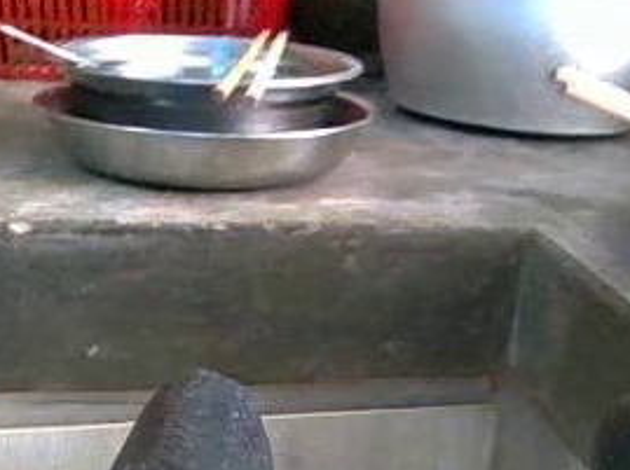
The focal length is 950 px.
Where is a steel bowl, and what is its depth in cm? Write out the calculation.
Pixel: (167, 157)
Edge pixels: (58, 136), (353, 143)
Size in pixels = √((353 - 58)² + (143 - 136)²) = 295 px
Real size ≈ 13.9 cm
Depth = focal length · real size / size in pixels = 950 · 13.9 / 295 = 44.8 cm
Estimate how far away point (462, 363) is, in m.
0.466
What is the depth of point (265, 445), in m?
0.095
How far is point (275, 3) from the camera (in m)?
0.703
